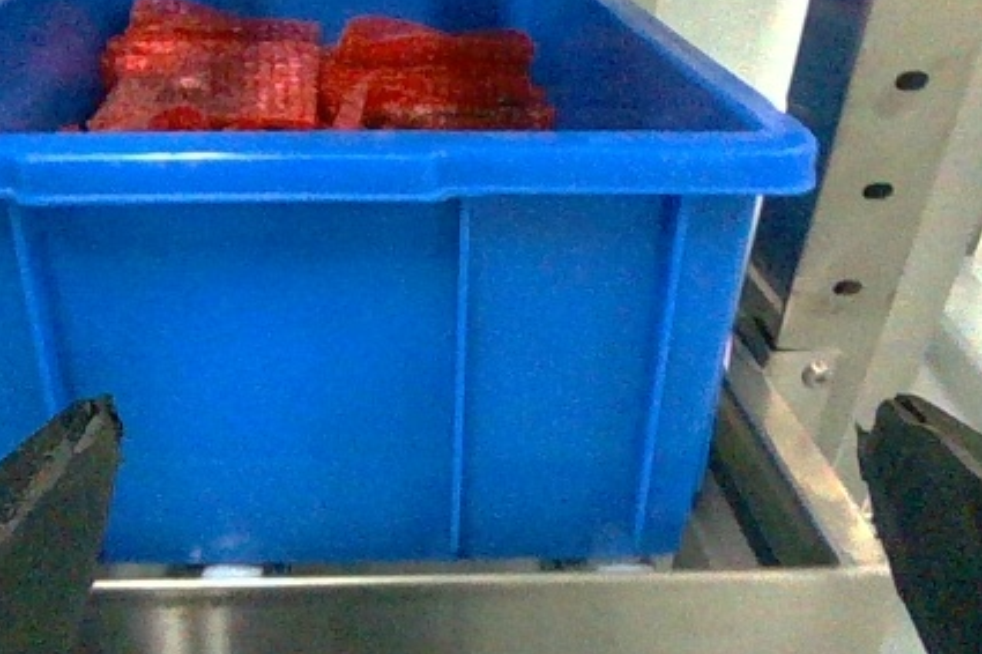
- the blue bin located at (373, 345) left or right of hand: Left.
- the blue bin located at (373, 345) along-axis offset from the gripper tips: 16.0 cm.
